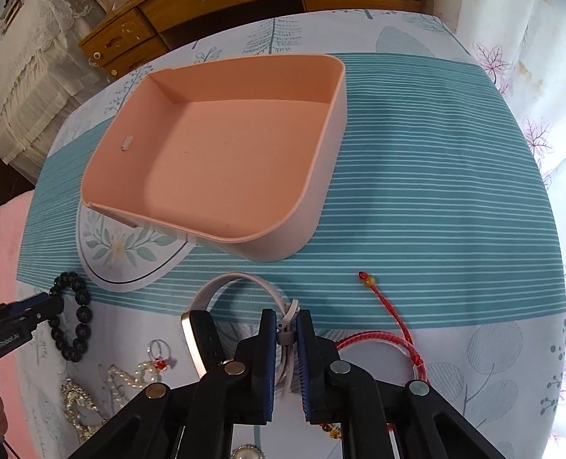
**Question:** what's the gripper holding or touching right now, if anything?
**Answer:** its jaws are closed around the light-coloured strap of a watch-like band.

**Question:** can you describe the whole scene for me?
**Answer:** an empty peach-coloured plastic bin sits on a table covered with a teal striped and white leafy cloth. in front of it are a watch-like band, a black beaded bracelet, a red cord bracelet and some beaded jewellery. black gripper jaws reach in from the bottom, with wooden drawers and a pale patterned curtain in the background.

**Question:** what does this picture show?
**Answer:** a black gripper working among bracelets and other jewellery on a patterned tablecloth, next to an empty peach plastic bin.

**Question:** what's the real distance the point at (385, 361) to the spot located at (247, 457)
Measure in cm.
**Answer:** Roughly 12.0 centimetres.

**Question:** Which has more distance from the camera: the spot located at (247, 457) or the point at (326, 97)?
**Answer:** The point at (326, 97).

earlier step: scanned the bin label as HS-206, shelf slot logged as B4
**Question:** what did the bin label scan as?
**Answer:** HS-206

